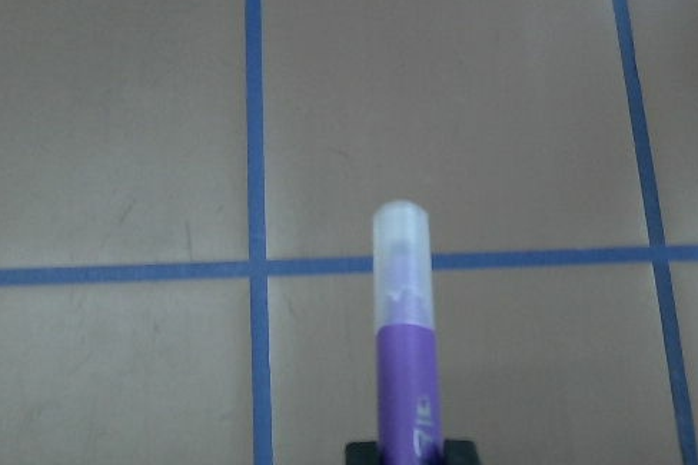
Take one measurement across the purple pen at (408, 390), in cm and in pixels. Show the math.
True size ≈ 1.4 cm
Edges: (378, 392), (437, 389)
Size in the image = sqrt((437 - 378)^2 + (392 - 389)^2) = 59 px
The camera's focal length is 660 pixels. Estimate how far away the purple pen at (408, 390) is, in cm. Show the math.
Depth = focal length * true size / size in the image = 660 * 1.4 / 59 = 15.7 cm
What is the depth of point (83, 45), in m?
0.405
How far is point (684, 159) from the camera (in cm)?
41.2
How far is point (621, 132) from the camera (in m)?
0.414
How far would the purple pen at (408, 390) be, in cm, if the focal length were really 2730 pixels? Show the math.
Depth = focal length * true size / size in the image = 2730 * 1.4 / 59 = 64.8 cm
